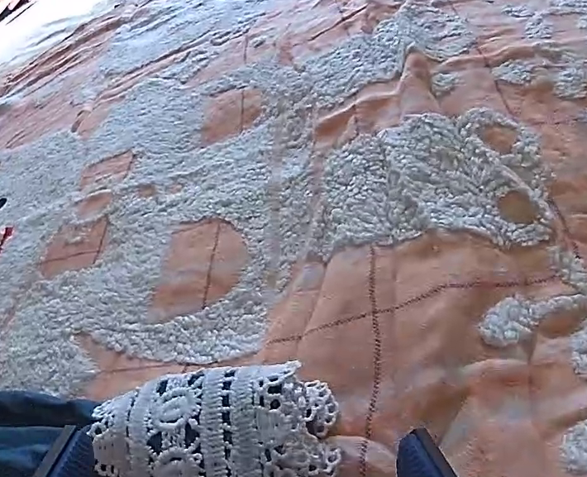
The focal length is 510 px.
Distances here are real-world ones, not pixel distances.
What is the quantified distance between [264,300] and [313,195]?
0.182ft

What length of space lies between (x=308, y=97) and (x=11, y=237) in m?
0.223

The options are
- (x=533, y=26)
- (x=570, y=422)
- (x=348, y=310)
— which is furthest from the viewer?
(x=533, y=26)

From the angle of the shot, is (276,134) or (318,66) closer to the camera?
(276,134)

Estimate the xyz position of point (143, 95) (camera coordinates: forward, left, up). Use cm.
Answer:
(39.4, 12.0, 12.0)

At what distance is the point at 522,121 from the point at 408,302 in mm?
100

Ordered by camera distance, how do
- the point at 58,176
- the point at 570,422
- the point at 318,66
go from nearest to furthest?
the point at 570,422 → the point at 318,66 → the point at 58,176

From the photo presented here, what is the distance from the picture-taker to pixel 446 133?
8.24 inches

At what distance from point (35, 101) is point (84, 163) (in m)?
0.292

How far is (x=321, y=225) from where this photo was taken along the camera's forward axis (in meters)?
0.208

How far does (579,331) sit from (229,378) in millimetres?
105

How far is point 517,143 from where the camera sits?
7.57 inches

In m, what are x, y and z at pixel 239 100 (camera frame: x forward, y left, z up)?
(0.315, 0.033, 0.088)

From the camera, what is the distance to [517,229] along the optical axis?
16.8 centimetres

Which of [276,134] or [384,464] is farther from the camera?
[276,134]

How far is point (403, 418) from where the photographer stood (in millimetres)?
140

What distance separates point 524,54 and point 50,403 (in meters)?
0.279

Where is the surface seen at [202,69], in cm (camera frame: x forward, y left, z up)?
(37.7, 6.8, 13.4)

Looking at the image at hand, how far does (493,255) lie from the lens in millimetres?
164

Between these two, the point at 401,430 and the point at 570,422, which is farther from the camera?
the point at 401,430

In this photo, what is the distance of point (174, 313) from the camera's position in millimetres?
210

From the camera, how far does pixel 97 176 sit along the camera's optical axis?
0.328 m

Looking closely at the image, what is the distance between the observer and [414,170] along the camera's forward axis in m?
0.202
